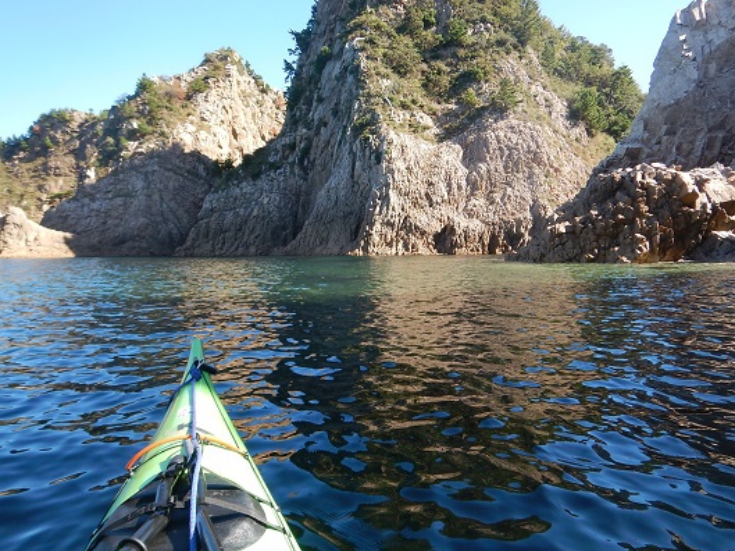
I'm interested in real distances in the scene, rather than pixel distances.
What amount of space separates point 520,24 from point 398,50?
20605 millimetres

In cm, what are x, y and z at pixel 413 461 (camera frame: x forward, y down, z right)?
(614, 222, 55)

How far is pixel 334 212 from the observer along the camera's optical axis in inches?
2165

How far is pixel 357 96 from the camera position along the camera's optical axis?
58471 millimetres

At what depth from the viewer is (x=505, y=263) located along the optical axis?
3618 cm

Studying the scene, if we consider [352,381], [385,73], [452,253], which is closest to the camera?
[352,381]

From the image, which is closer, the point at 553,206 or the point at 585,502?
the point at 585,502

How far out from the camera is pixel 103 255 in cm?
6691

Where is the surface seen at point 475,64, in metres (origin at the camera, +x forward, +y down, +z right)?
(62.86, -26.03, 13.41)

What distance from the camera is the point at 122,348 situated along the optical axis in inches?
494

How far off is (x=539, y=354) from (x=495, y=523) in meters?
6.71

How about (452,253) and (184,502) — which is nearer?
(184,502)

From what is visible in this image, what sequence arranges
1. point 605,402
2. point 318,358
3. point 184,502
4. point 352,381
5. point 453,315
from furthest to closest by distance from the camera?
point 453,315 → point 318,358 → point 352,381 → point 605,402 → point 184,502

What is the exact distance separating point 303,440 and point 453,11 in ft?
240

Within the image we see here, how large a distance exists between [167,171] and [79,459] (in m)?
72.8

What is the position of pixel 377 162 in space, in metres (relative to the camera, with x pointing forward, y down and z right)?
(52.22, -11.56, 1.01)

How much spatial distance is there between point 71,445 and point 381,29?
67171 mm

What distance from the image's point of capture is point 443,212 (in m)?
52.5

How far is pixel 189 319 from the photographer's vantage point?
16305 millimetres

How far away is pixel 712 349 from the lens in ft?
35.0

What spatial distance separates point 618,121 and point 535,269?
49197mm

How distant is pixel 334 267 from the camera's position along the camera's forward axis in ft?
115

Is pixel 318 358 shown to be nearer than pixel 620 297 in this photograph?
Yes
